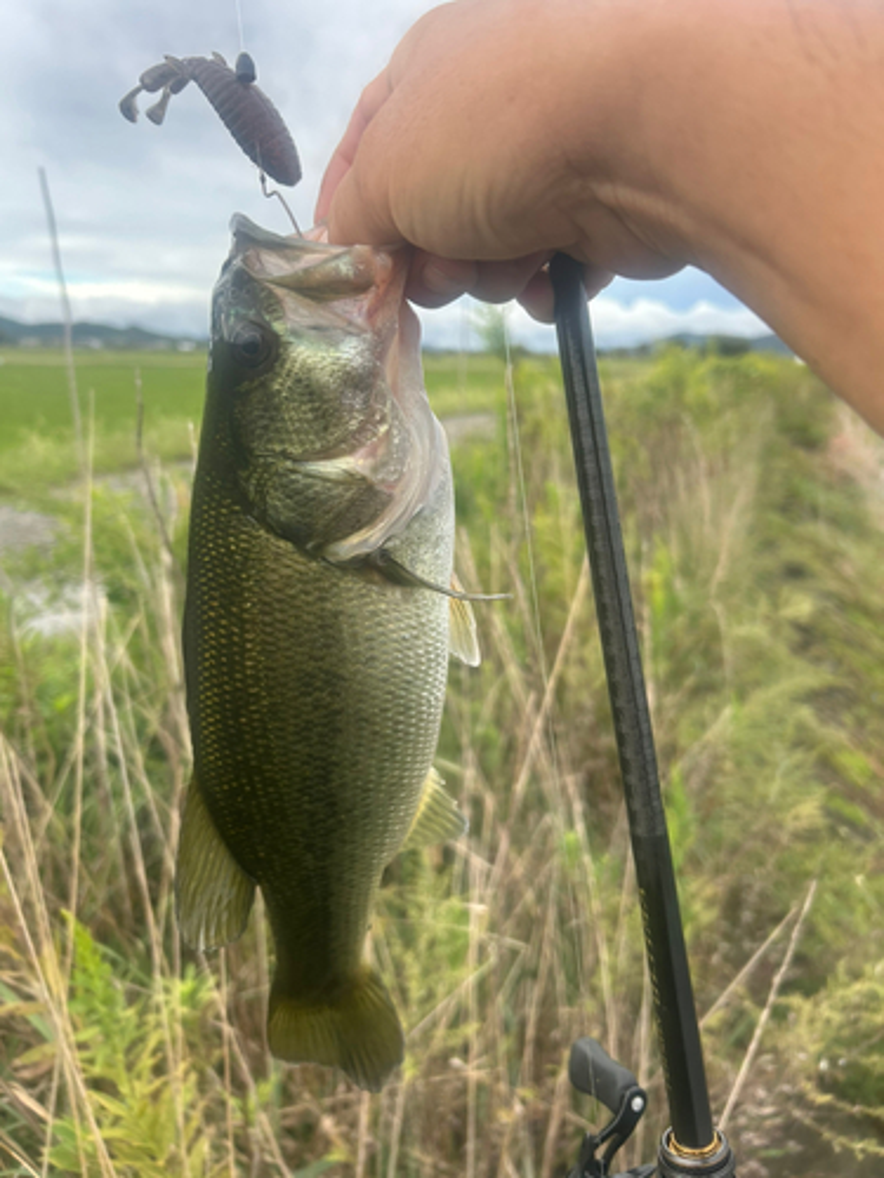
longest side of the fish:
0.33 m
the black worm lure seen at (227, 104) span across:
0.02 m
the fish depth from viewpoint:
0.43 m
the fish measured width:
0.12 m
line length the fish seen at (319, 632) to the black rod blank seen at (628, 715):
0.12 m
